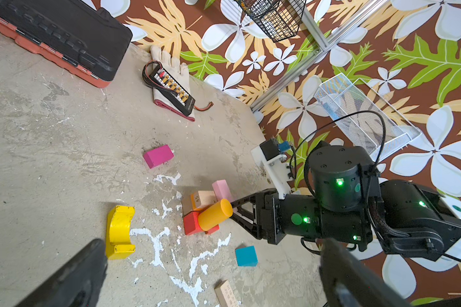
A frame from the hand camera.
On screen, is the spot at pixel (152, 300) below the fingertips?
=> yes
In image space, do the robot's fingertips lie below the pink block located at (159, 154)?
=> yes
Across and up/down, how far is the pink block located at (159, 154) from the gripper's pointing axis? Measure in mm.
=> left 102 mm; down 147 mm
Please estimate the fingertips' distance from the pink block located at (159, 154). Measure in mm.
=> 352 mm
